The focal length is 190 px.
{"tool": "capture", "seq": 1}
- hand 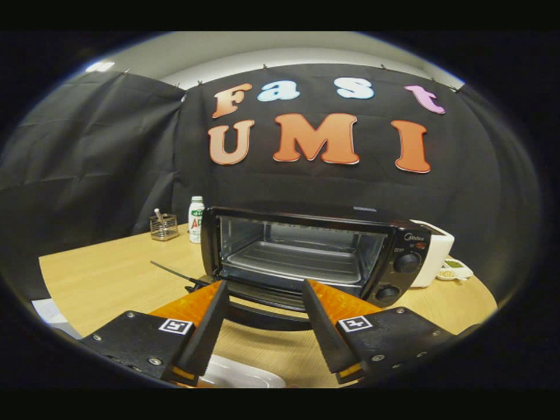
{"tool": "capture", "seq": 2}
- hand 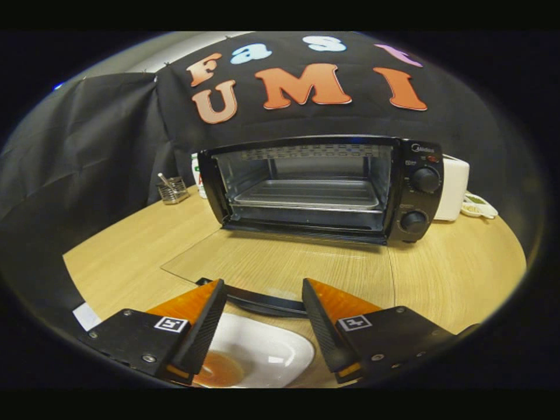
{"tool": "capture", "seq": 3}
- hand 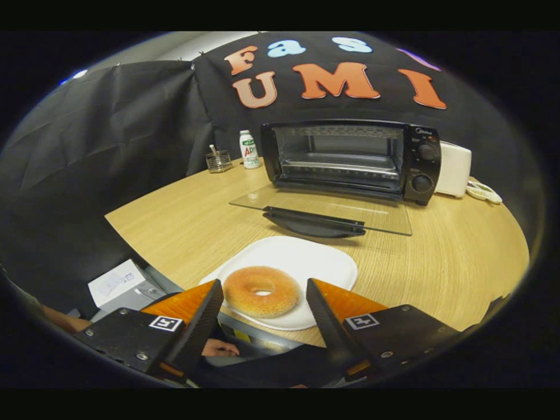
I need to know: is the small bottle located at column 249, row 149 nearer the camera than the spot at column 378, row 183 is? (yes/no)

No.

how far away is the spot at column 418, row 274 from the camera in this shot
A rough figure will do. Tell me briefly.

0.16 m from the camera.

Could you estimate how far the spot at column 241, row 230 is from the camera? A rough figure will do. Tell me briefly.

About 0.31 m from the camera.

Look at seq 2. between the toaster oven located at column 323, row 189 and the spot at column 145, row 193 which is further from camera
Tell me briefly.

The spot at column 145, row 193 is further.

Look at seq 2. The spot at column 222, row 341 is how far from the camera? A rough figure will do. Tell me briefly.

About 0.13 m from the camera.

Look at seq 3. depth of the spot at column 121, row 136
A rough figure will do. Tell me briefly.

0.63 m, roughly.

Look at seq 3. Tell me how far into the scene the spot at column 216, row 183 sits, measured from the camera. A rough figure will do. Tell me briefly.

Approximately 0.61 m.

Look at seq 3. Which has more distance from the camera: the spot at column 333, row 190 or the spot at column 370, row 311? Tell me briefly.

That's the spot at column 333, row 190.

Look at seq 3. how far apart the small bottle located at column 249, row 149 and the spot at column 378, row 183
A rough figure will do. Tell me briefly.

They're about 0.56 m apart.

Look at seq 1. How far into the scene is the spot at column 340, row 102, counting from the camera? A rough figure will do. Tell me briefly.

It's about 0.64 m away.

